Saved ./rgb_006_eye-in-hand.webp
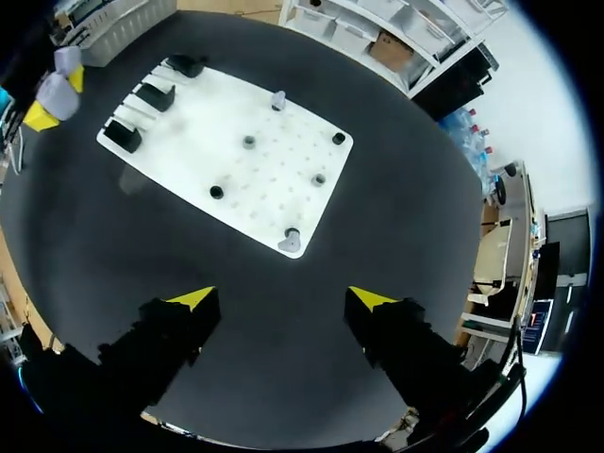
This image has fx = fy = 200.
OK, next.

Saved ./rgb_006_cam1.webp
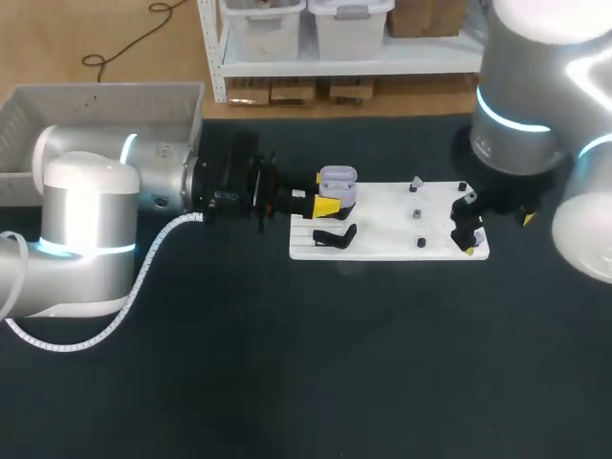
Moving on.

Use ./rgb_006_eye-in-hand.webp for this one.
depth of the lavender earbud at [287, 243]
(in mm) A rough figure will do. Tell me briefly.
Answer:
Somewhere near 160 mm.
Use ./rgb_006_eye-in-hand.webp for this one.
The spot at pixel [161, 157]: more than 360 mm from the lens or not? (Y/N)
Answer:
N
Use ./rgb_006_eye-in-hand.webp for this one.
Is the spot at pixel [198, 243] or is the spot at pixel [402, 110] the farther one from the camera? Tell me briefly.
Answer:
It would be the spot at pixel [402, 110].
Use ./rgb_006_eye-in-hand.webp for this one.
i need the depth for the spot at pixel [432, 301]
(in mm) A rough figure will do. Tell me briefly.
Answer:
Close to 234 mm.
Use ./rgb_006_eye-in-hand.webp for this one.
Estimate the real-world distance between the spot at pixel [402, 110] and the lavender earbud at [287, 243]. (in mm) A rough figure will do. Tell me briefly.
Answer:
About 295 mm, straight-line.
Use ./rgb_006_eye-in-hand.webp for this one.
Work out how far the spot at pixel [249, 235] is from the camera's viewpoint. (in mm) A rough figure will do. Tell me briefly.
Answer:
Estimated at 183 mm.
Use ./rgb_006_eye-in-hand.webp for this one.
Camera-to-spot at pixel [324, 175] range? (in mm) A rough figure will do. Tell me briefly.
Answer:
Its depth is about 206 mm.
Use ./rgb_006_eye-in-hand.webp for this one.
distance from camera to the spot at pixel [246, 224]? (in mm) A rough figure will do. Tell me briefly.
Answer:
Close to 183 mm.
